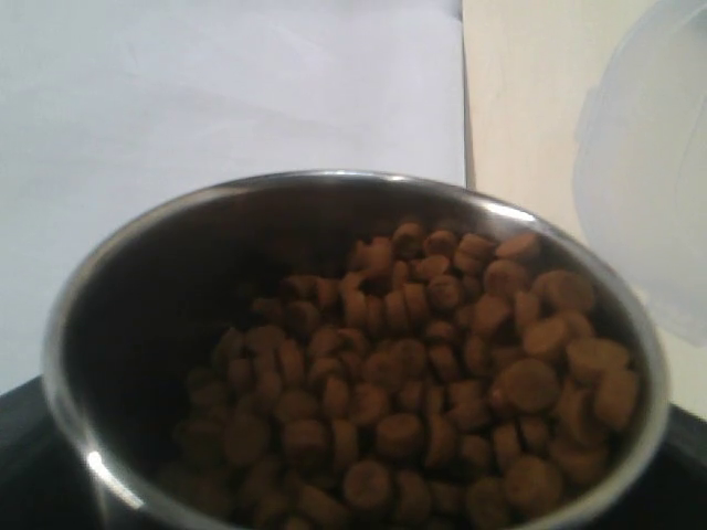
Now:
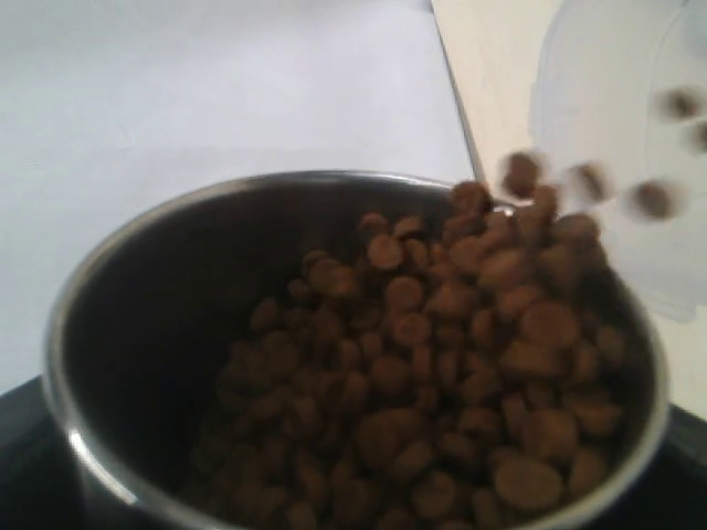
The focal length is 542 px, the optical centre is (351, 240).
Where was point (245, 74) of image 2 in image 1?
[268, 32]
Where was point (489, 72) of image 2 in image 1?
[505, 91]
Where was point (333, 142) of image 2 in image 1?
[339, 122]
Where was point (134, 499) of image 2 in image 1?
on the gripper
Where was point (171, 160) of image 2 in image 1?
[175, 98]
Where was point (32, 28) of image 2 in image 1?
out of view
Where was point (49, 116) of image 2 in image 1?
[59, 21]
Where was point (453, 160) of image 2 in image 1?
[450, 169]
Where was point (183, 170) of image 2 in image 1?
[185, 111]
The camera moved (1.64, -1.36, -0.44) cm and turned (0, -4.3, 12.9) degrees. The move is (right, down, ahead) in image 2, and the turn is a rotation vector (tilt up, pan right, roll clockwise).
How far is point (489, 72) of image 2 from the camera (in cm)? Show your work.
Match in image 1: (505, 91)
Lens distortion: small
Without the rotation = (505, 91) rotated by (0, 4.3, -12.9) degrees = (511, 52)
Shift in x = 511 - 489 = 22 px
Pixels from centre = 511 - 351 = 160 px
Depth = (focal length * move right - pixels from centre * move ahead) / shift = (542 * 1.64 - 160 * (-0.44)) / 22 = (888.88 - (-70.4)) / 22 = 959.28 / 22 = 43.6 cm
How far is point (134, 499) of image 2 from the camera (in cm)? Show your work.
Match in image 1: it moves with the camera, so can't triangulate
Depth ~ 5.3 cm
